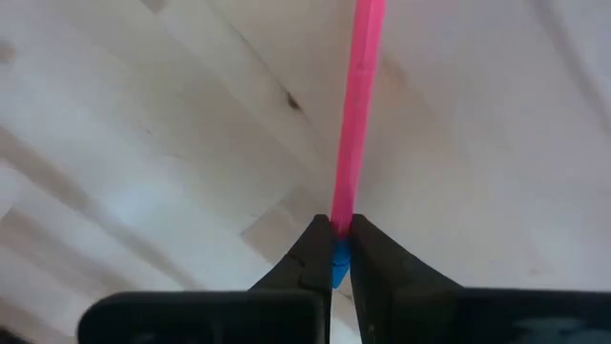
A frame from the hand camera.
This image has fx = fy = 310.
Q: Between pixel (472, 186) and the pink pencil at pixel (361, 105), what's closest to the camera?
Options: pixel (472, 186) | the pink pencil at pixel (361, 105)
A: the pink pencil at pixel (361, 105)
Q: Estimate depth: pixel (399, 22).
Options: 9.4 cm | 14.9 cm
A: 9.4 cm
Q: Measure the pink pencil at pixel (361, 105) to pixel (576, 149), straight line.
Options: 11.7 cm | 5.7 cm | 8.2 cm
A: 8.2 cm
